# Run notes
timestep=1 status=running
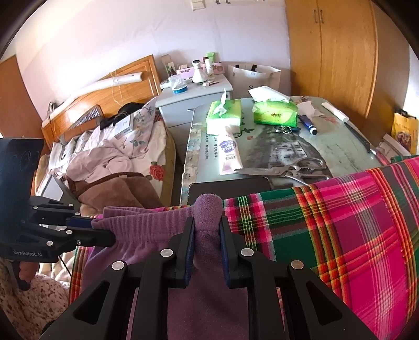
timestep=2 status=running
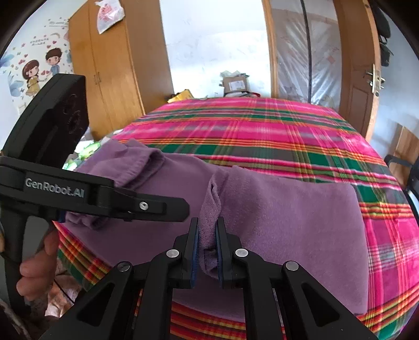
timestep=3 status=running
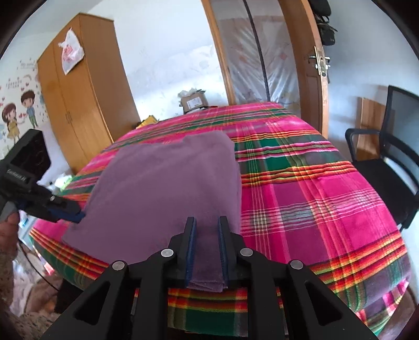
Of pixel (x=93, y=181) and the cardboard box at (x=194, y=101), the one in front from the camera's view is pixel (x=93, y=181).
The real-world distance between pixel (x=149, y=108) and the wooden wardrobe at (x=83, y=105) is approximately twenty-eight inches.
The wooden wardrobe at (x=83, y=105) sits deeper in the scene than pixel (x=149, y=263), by thirty-four inches.
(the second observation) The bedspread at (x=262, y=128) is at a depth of thirteen inches.
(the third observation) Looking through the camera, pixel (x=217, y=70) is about forty-nine inches away.
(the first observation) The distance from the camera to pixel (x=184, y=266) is three inches.
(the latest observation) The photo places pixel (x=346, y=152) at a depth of thirty-nine inches.
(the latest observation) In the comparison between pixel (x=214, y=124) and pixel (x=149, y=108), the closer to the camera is pixel (x=214, y=124).
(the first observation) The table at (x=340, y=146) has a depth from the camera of thirteen inches.
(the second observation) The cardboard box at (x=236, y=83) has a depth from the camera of forty-six inches.
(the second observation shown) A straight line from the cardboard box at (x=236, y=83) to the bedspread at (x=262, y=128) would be forty-two inches long.
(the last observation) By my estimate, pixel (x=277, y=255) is five inches from the camera.
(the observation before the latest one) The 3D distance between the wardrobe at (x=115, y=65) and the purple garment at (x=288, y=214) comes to fifty-five inches.
